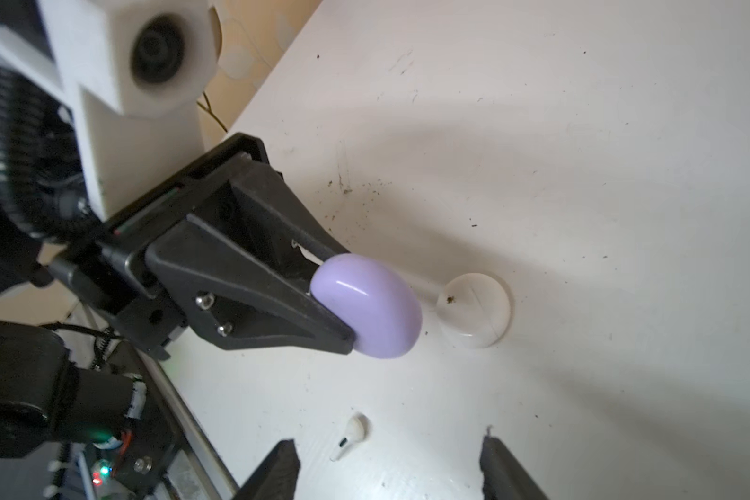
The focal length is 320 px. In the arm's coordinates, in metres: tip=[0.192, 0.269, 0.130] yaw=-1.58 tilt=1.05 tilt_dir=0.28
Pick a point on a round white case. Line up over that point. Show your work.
Round white case: at (472, 311)
Spot straight below the gripper: (473, 467)
Error right in the picture ≈ 0.012 m
Error up in the picture ≈ 0.088 m
Picture right, in the arm's axes = (cos(yaw), sin(yaw)) = (cos(-1.58), sin(-1.58)) = (-0.009, -1.000)
Picture up, in the arm's axes = (-sin(yaw), cos(yaw)) = (1.000, -0.009)
Move = error right * picture right + error up * picture up = 0.012 * (-0.009, -1.000) + 0.088 * (1.000, -0.009) = (0.088, -0.013) m
Goal = tip + move = (0.192, 0.269) + (0.088, -0.013) = (0.280, 0.256) m
Length of the move = sqrt(0.088^2 + (-0.013)^2) = 0.089 m
Lined up before moving (within 0.02 m)? 0.089 >= 0.02, so no
